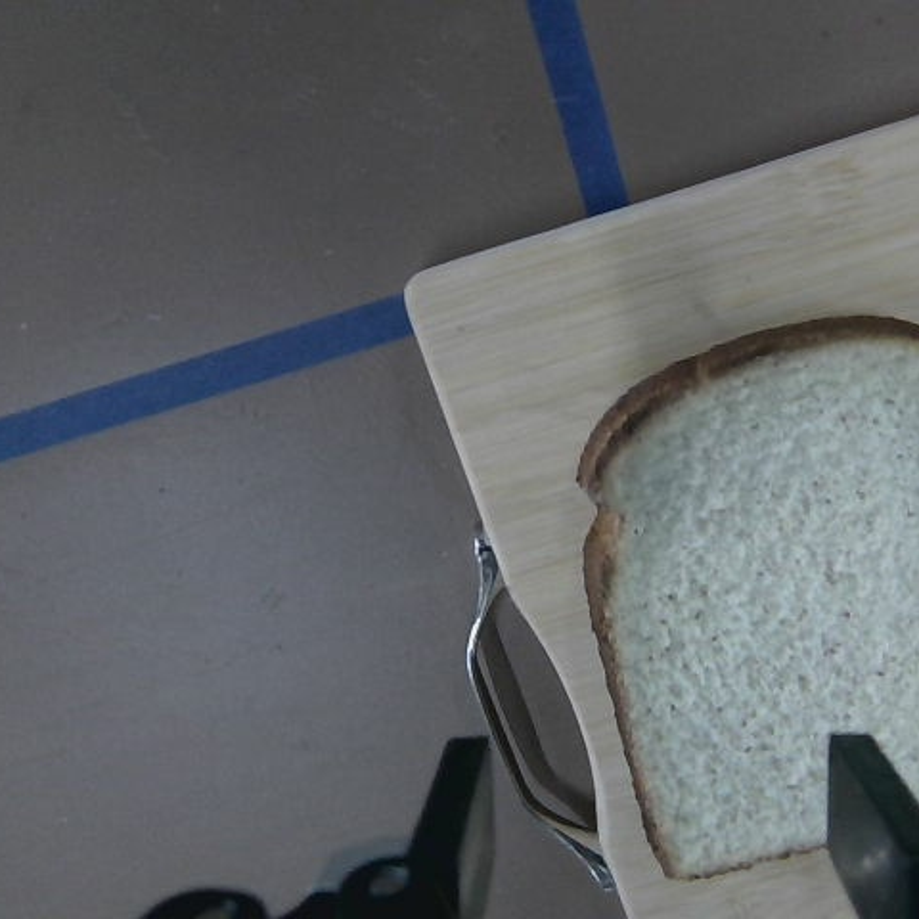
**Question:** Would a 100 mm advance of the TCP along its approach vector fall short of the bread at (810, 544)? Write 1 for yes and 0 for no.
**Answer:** 0

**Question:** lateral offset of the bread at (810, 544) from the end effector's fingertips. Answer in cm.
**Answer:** Best guess: 3.8 cm right.

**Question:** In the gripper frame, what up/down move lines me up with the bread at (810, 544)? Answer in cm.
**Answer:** It's 3.3 cm up.

